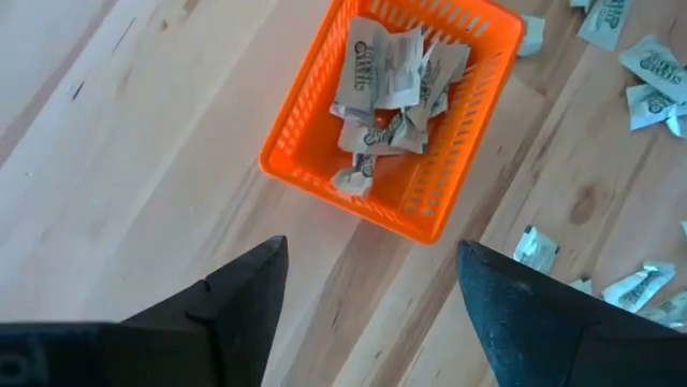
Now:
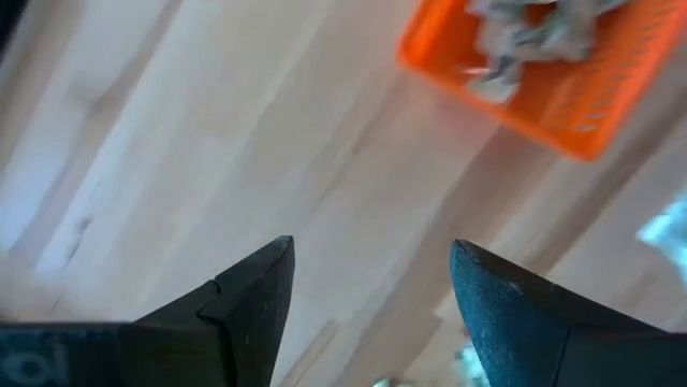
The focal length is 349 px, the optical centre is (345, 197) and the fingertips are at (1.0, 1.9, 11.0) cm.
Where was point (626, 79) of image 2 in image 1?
[452, 163]
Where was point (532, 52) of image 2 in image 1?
[383, 149]
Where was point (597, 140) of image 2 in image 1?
[437, 222]
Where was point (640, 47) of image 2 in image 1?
[459, 139]
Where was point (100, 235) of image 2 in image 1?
out of view
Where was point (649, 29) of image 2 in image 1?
[463, 125]
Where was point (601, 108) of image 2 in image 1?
[438, 192]
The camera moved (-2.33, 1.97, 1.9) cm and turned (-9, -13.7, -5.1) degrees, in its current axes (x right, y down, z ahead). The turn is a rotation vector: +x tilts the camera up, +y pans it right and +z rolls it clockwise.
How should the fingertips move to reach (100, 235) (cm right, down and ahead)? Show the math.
In image 1: out of view, so can't triangulate
Estimated depth ≈ 26.2 cm
Right of the camera ≈ -18.7 cm
Down from the camera ≈ 2.9 cm
From the fingertips = (right, down, depth) - fingertips = (-18.7, 2.9, 26.2) - (1.0, 1.9, 11.0) = (-19.7, 1.0, 15.2) cm
Between the fingers? no
